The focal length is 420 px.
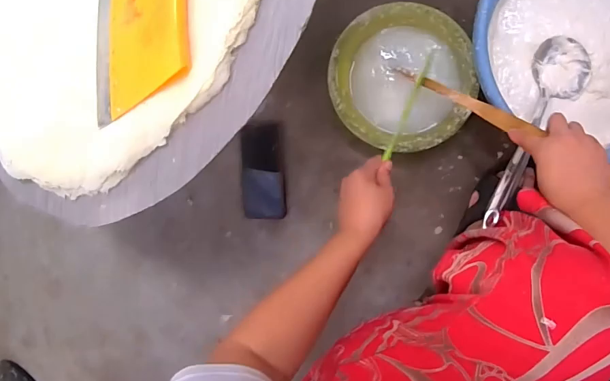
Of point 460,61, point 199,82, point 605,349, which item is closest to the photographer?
point 605,349

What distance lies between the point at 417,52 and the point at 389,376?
487 mm

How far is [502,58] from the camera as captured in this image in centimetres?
55.6

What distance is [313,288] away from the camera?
16.65 inches

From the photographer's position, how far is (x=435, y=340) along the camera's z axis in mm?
308

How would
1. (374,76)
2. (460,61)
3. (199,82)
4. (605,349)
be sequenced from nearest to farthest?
(605,349) < (199,82) < (460,61) < (374,76)

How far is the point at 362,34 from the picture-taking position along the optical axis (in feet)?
1.98

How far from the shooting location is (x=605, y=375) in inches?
8.38

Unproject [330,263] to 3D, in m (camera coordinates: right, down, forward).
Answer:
(0.026, 0.078, 0.444)

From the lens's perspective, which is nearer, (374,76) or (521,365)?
(521,365)

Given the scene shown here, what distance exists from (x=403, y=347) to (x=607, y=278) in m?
0.18

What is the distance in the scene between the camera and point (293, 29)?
34.4cm

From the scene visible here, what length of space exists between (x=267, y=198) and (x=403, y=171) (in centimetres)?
23.8

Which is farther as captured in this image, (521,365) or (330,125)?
(330,125)

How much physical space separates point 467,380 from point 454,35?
49.3cm

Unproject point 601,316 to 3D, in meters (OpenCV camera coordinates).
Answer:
(0.183, 0.088, 0.211)

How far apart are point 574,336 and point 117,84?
44.1 centimetres

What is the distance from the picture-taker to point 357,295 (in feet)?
2.27

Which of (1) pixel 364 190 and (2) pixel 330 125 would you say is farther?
(2) pixel 330 125

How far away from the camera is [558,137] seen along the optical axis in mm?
352

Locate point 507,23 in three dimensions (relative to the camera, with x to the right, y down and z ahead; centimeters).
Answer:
(30.0, -25.3, 54.4)

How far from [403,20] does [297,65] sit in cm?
19.0

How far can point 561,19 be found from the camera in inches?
20.17
